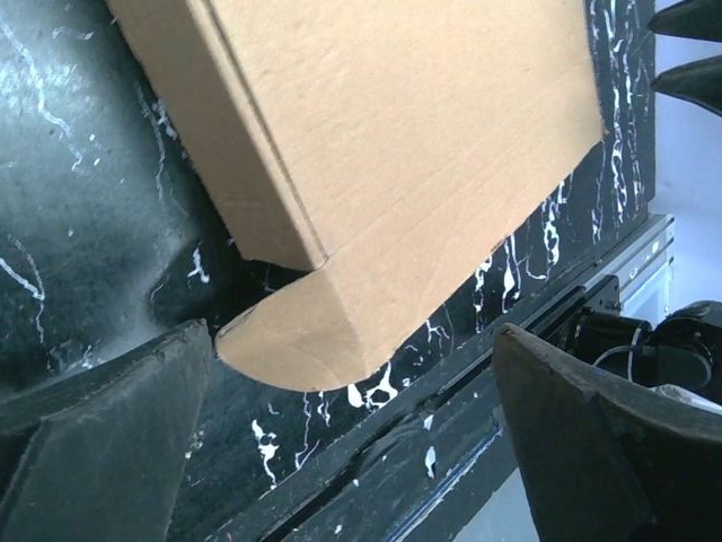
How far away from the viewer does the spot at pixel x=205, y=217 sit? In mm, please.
It's roughly 223 mm from the lens.
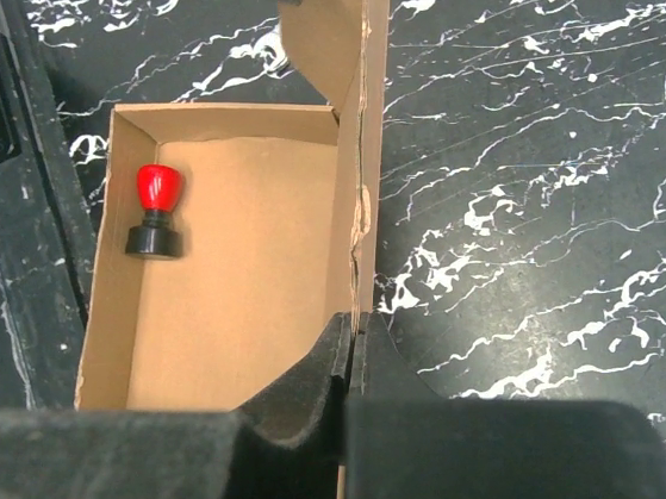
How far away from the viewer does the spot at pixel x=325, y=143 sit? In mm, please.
It's roughly 422 mm from the lens.
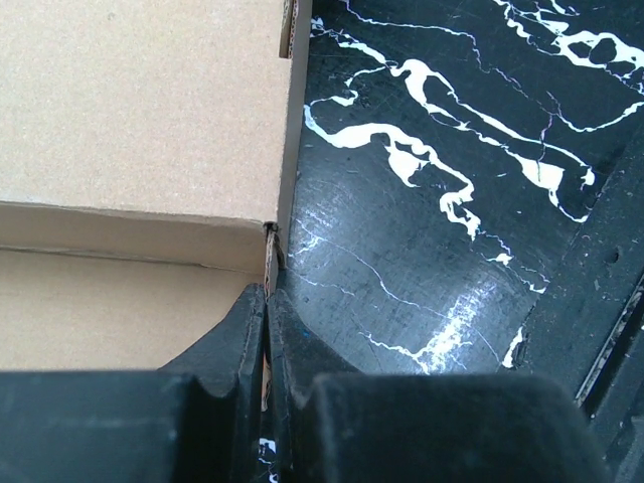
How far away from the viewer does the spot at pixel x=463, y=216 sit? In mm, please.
It's roughly 201 mm from the lens.
